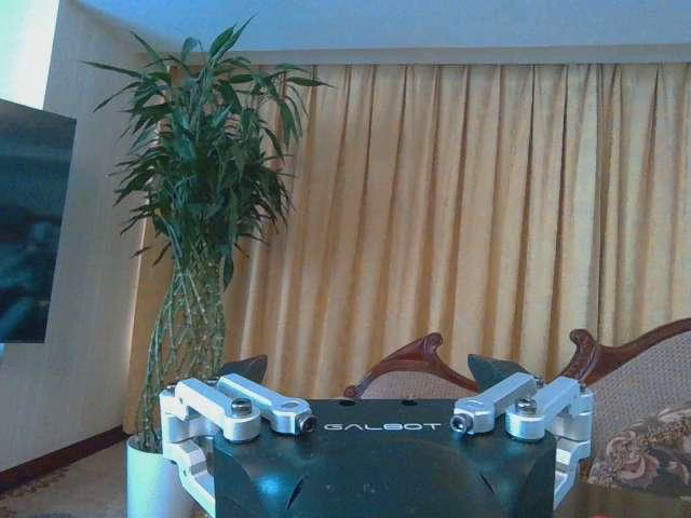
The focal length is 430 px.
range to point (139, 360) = 251.7 centimetres
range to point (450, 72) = 235.1 centimetres
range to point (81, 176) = 211.6 centimetres
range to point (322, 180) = 243.3 centimetres
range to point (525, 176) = 221.7 centimetres
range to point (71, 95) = 202.3 centimetres
